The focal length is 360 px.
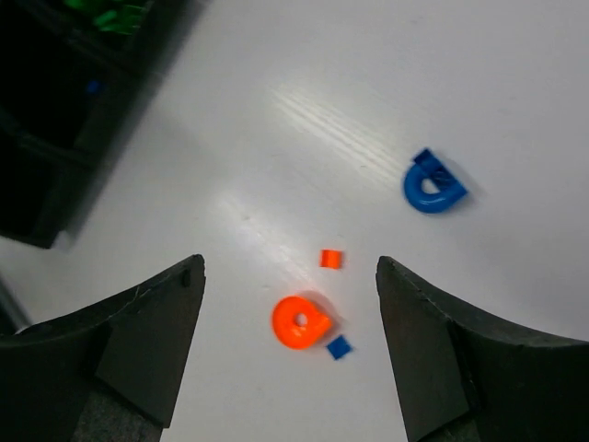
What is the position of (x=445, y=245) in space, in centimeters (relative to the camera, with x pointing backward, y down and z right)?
(-29.0, 2.1, 11.6)

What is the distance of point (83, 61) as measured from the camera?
0.456 m

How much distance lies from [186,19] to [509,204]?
1.243 feet

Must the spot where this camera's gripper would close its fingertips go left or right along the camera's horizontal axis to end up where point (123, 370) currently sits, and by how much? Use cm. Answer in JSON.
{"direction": "left", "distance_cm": 3.7}

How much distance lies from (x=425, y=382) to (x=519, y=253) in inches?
8.85

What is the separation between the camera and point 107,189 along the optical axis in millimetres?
440

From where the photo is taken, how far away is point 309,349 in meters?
0.332

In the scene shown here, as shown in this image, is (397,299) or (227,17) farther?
(227,17)

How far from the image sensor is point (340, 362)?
1.052 ft

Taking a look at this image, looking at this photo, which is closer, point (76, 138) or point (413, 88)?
point (413, 88)

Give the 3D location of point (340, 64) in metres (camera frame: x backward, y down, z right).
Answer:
(-0.329, -0.141, 0.035)

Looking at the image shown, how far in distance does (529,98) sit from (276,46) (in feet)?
0.752

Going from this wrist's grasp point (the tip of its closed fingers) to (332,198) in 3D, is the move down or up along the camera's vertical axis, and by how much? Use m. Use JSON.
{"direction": "up", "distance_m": 0.037}

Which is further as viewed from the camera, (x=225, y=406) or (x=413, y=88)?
(x=225, y=406)

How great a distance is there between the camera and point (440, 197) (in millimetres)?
278

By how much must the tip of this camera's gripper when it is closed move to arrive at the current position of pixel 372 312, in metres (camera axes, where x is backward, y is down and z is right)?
(-0.162, 0.062, 0.066)

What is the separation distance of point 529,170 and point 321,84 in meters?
0.189

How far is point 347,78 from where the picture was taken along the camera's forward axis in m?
0.326

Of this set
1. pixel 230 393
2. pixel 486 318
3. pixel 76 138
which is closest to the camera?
pixel 486 318

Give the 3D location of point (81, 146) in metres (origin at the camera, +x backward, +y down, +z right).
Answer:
(-0.402, -0.081, -0.247)

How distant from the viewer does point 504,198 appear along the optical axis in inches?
10.82

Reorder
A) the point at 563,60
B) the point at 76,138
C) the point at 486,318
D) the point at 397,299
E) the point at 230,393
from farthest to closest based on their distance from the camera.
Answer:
the point at 76,138, the point at 230,393, the point at 563,60, the point at 397,299, the point at 486,318

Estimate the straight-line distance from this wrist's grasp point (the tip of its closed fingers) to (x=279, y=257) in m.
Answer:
0.199

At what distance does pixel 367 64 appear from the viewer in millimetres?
319

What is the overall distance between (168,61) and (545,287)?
428 mm

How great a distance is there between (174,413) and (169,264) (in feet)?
0.532

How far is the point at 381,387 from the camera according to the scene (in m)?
0.306
